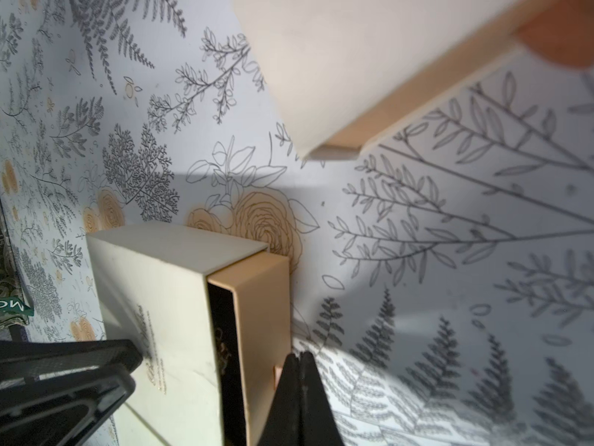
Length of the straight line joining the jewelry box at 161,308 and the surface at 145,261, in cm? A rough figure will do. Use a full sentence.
In the real scene, the jewelry box at 161,308 and the surface at 145,261 are separated by 2 centimetres, point to point.
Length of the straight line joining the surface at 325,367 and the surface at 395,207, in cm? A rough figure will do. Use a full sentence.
In the real scene, the surface at 325,367 and the surface at 395,207 are separated by 7 centimetres, point to point.
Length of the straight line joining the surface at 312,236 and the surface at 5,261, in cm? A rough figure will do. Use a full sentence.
In the real scene, the surface at 312,236 and the surface at 5,261 are separated by 56 centimetres, point to point.
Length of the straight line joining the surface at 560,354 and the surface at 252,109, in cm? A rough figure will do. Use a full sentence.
In the real scene, the surface at 560,354 and the surface at 252,109 are separated by 12 centimetres, point to point.
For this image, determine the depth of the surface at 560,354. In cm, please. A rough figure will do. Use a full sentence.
Looking through the camera, the surface at 560,354 is about 6 centimetres away.
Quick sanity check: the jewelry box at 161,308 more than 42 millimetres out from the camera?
yes
